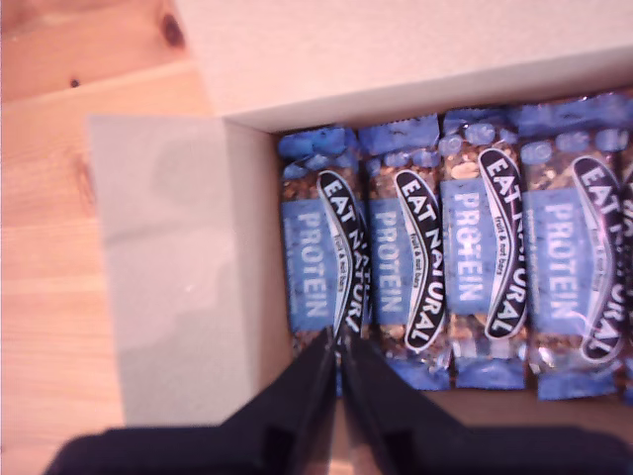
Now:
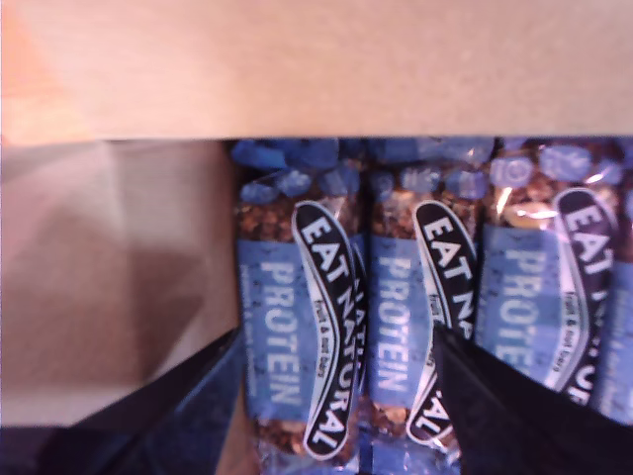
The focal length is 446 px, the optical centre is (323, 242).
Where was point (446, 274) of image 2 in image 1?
[419, 218]
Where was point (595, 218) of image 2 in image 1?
[504, 166]
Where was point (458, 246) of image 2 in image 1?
[425, 198]
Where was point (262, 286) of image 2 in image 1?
[299, 231]
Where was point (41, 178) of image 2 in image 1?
[189, 134]
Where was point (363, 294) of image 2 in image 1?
[366, 238]
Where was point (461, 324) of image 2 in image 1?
[433, 251]
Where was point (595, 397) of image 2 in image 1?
[528, 288]
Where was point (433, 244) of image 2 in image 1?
[409, 199]
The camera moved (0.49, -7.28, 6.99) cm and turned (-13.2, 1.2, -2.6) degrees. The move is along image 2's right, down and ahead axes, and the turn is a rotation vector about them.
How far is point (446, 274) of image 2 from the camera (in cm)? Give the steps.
Match in image 1: (419, 218)
Lens distortion: small
Corrected for the turn = (419, 218) rotated by (13.2, -1.2, 2.6) degrees = (416, 117)
Disparity in y = 117 - 274 = -157 px
Pixels from centre = 117 - 242 = -125 px
Depth = (focal length * move down - pixels from centre * move ahead) / disparity = (446 * (-7.28) - (-125) * 6.99) / (-157) = (-3246.88 - (-873.75)) / (-157) = -2373.13 / (-157) = 15.1 cm
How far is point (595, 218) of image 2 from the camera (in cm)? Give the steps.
Match in image 1: (504, 166)
Lens distortion: small
Corrected for the turn = (504, 166) rotated by (13.2, -1.2, 2.6) degrees = (511, 64)
Disparity in y = 64 - 218 = -154 px
Pixels from centre = 64 - 242 = -178 px
Depth = (focal length * move down - pixels from centre * move ahead) / disparity = (446 * (-7.28) - (-178) * 6.99) / (-154) = (-3246.88 - (-1244.22)) / (-154) = -2002.66 / (-154) = 13.0 cm
